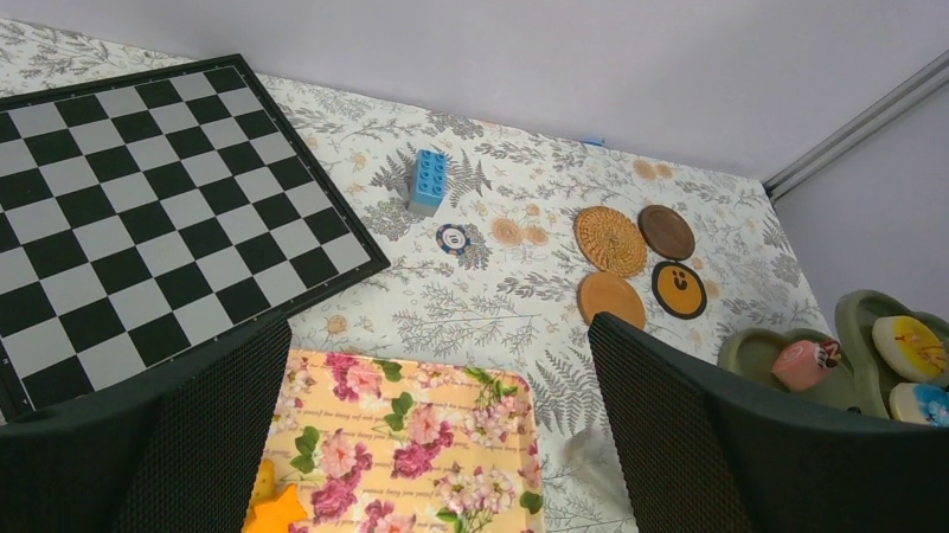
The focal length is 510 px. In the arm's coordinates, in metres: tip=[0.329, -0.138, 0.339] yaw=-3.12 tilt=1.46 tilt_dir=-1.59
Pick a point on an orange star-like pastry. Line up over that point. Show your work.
Orange star-like pastry: pixel (281, 512)
Where the gripper would land: (309, 486)
Gap right in the picture ~ -0.019 m
Gap up in the picture ~ -0.022 m
Picture right, in the arm's axes = (cos(yaw), sin(yaw)) = (cos(-3.12), sin(-3.12)) = (-1.000, -0.022)
Picture up, in the arm's axes = (-sin(yaw), cos(yaw)) = (0.022, -1.000)
Move = gap right * picture right + gap up * picture up = -0.019 * (-1.000, -0.022) + (-0.022) * (0.022, -1.000) = (0.019, 0.022) m
New position = tip + move = (0.329, -0.138) + (0.019, 0.022) = (0.348, -0.116) m
Length of the move = sqrt(0.019**2 + 0.022**2) = 0.029 m
Lined up before moving (within 0.02 m)? 0.029 >= 0.02, so no
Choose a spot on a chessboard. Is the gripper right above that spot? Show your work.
Chessboard: pixel (152, 219)
Where the gripper would land: (309, 486)
Gap right in the picture ~ -0.173 m
Gap up in the picture ~ 0.208 m
Picture right, in the arm's axes = (cos(yaw), sin(yaw)) = (cos(-3.12), sin(-3.12)) = (-1.000, -0.022)
Picture up, in the arm's axes = (-sin(yaw), cos(yaw)) = (0.022, -1.000)
Move = gap right * picture right + gap up * picture up = -0.173 * (-1.000, -0.022) + 0.208 * (0.022, -1.000) = (0.178, -0.204) m
New position = tip + move = (0.329, -0.138) + (0.178, -0.204) = (0.507, -0.342) m
Length of the move = sqrt(0.178**2 + (-0.204)**2) = 0.271 m
Lined up (within 0.02 m)? 0.271 >= 0.02, so no
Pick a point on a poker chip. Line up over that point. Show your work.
Poker chip: pixel (451, 236)
Where the gripper would land: (309, 486)
Gap right in the picture ~ 0.119 m
Gap up in the picture ~ 0.270 m
Picture right, in the arm's axes = (cos(yaw), sin(yaw)) = (cos(-3.12), sin(-3.12)) = (-1.000, -0.022)
Picture up, in the arm's axes = (-sin(yaw), cos(yaw)) = (0.022, -1.000)
Move = gap right * picture right + gap up * picture up = 0.119 * (-1.000, -0.022) + 0.270 * (0.022, -1.000) = (-0.113, -0.273) m
New position = tip + move = (0.329, -0.138) + (-0.113, -0.273) = (0.216, -0.411) m
Length of the move = sqrt((-0.113)**2 + (-0.273)**2) = 0.295 m
Lined up before moving (within 0.02 m)? 0.295 >= 0.02, so no
